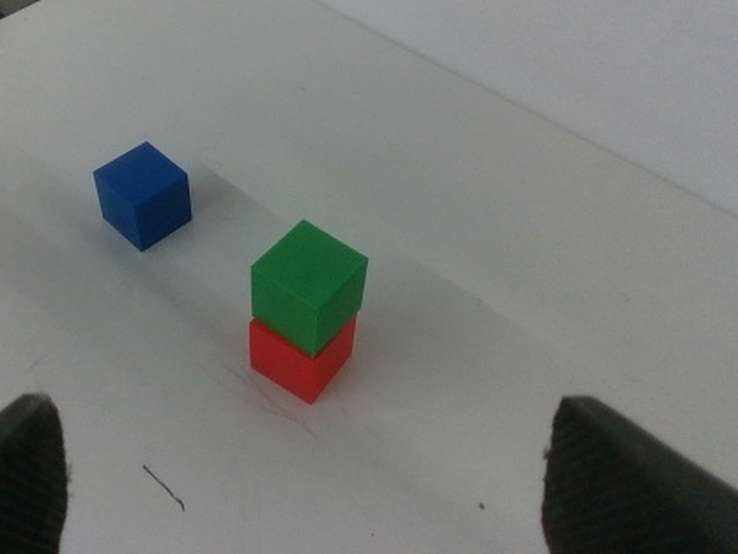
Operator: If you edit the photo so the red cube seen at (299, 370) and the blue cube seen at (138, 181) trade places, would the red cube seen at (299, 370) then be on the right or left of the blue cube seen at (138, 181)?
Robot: left
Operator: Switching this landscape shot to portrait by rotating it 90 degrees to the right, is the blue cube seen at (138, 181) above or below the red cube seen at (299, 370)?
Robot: above
